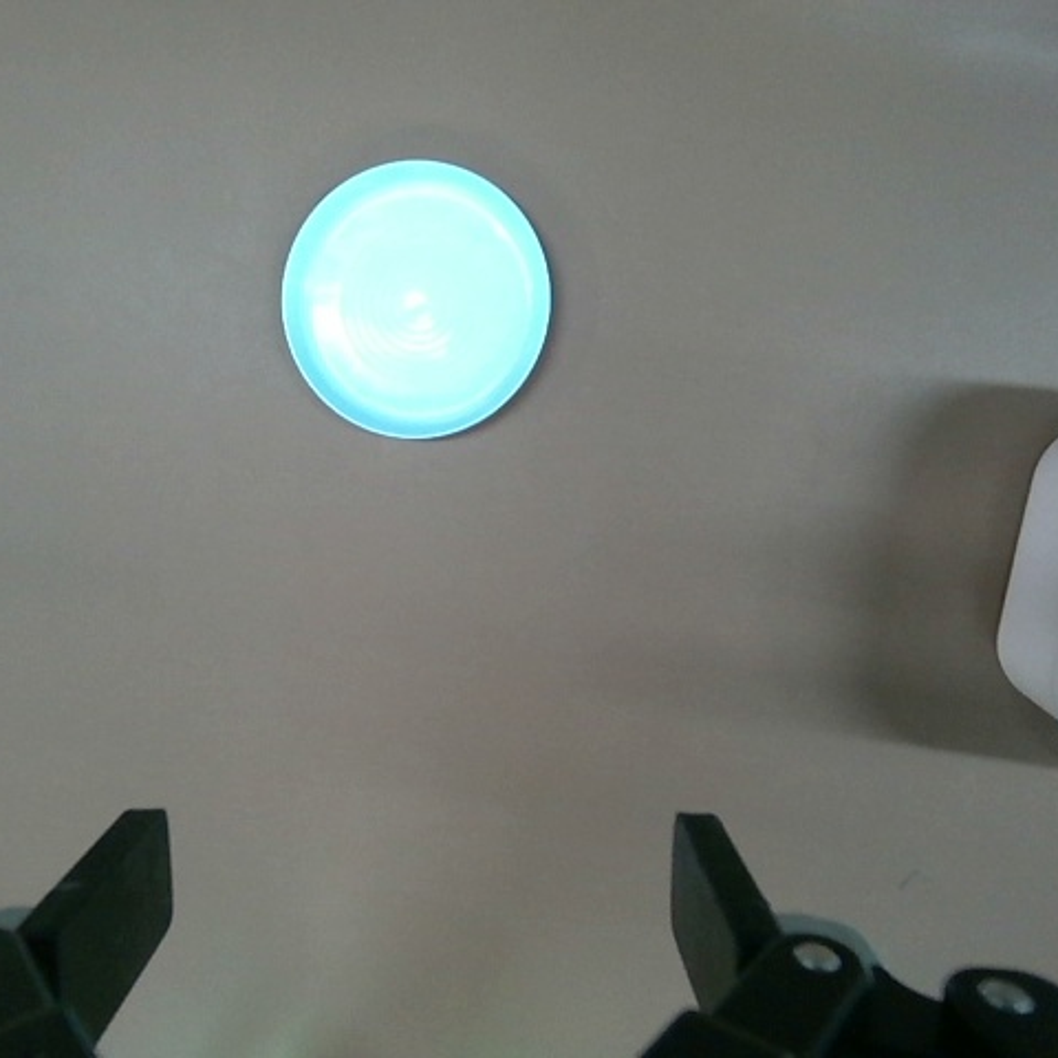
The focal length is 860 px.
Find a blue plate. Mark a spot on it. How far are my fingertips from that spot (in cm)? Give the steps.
Where the fingertips would meet: pixel (420, 861), depth ≈ 16.4 cm
Blue plate: pixel (415, 287), depth ≈ 59.2 cm
Ahead = object depth - fingertip depth = 59.2 - 16.4 = 42.8 cm
Right of the fingertips ≈ -3.1 cm
Down from the fingertips ≈ -23.6 cm
Total distance = √(ahead² + right² + down²) = √(42.8² + (-3.1)² + (-23.6)²) = 49.0 cm
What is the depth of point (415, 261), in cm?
59.0
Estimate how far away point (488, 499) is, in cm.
61.3
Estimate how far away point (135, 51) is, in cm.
59.5
